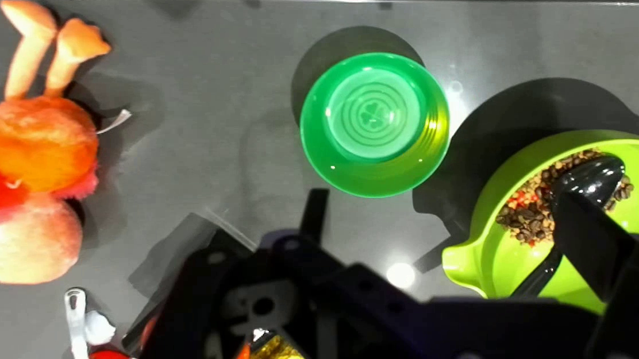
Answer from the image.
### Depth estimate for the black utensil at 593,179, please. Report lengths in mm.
Measured from the camera, the black utensil at 593,179 is 362 millimetres away.

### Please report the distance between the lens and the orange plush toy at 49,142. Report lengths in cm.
Along the camera's viewing axis, the orange plush toy at 49,142 is 31.5 centimetres out.

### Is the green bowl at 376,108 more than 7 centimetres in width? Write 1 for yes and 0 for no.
1

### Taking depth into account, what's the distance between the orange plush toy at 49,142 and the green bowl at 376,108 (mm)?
As the crow flies, the orange plush toy at 49,142 to the green bowl at 376,108 is 254 millimetres.

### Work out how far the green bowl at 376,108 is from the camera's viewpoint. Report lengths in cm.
In this image, the depth of the green bowl at 376,108 is roughly 37.3 centimetres.

